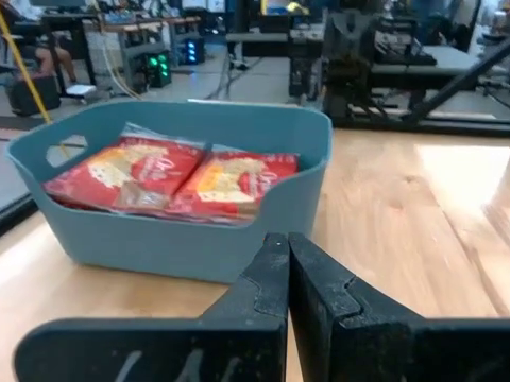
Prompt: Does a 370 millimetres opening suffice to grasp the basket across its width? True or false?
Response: true

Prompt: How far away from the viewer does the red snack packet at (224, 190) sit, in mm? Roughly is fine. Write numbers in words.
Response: three hundred millimetres

